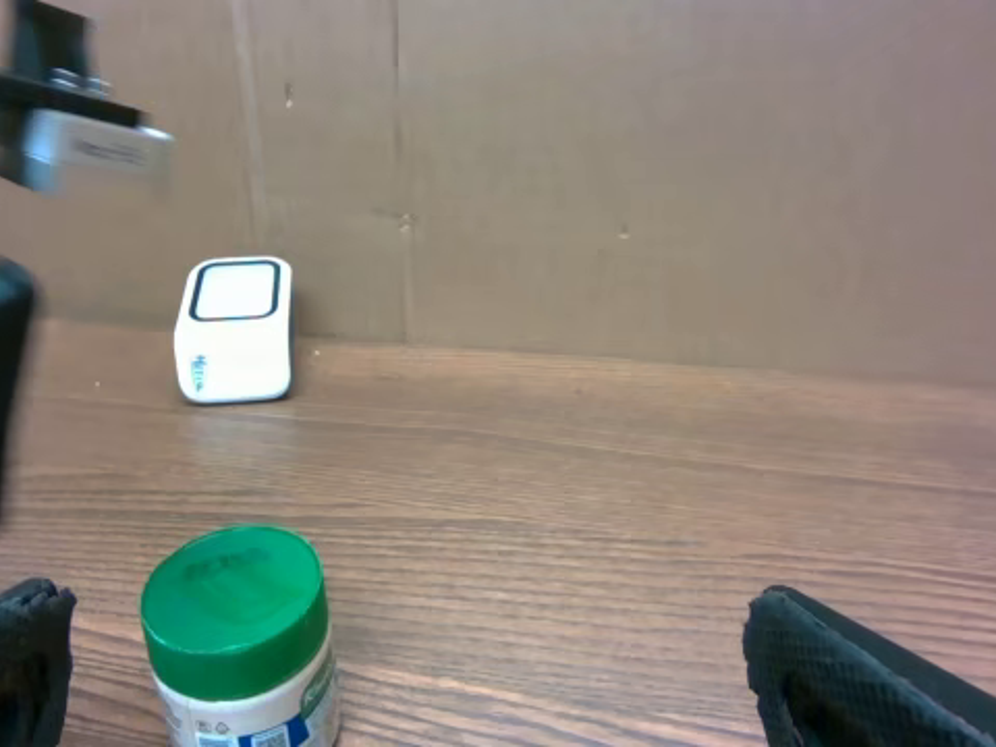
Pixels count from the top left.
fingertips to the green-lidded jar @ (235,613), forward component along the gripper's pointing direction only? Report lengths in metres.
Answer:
0.105 metres
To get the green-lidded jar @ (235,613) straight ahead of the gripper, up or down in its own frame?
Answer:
down
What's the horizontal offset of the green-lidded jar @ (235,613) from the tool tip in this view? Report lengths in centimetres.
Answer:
6.7 centimetres left
